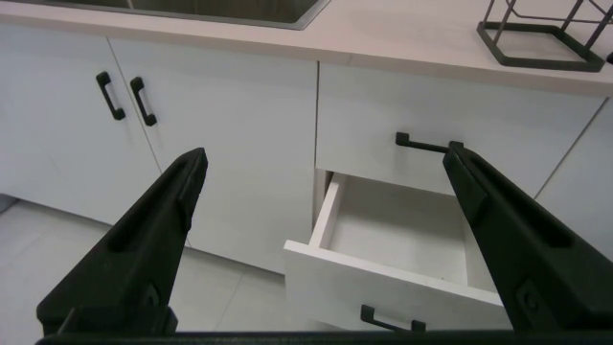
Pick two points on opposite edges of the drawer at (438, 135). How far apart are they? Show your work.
Real span ≈ 36.9 cm
Endpoints: (318, 120), (567, 151)
Span in the image = √((567 − 318)² + (151 − 120)²) = 251 px
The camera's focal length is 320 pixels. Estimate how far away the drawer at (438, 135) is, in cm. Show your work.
Depth = focal length × real span ÷ span in the image = 320 × 36.9 ÷ 251 = 47.0 cm
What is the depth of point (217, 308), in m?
0.911
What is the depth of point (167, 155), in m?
0.701
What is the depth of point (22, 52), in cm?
63.4
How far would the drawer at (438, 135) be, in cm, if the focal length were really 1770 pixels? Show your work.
Depth = focal length × real span ÷ span in the image = 1770 × 36.9 ÷ 251 = 260.2 cm
